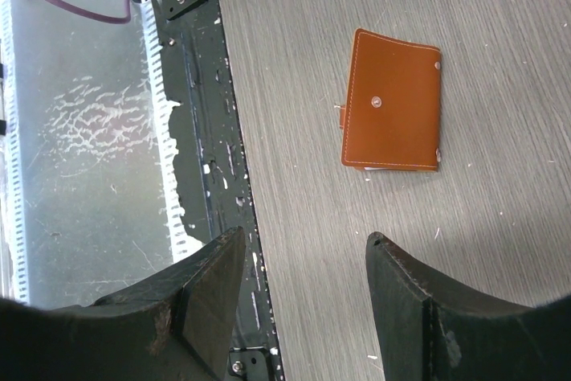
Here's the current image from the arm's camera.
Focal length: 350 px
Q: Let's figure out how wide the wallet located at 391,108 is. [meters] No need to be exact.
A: The wallet located at 391,108 is approximately 0.08 meters in width.
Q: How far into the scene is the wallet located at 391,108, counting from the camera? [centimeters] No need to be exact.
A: The distance between the lens and the wallet located at 391,108 is 29 centimeters.
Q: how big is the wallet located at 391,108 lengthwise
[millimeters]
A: Tip to tip, the wallet located at 391,108 measures about 107 millimeters.
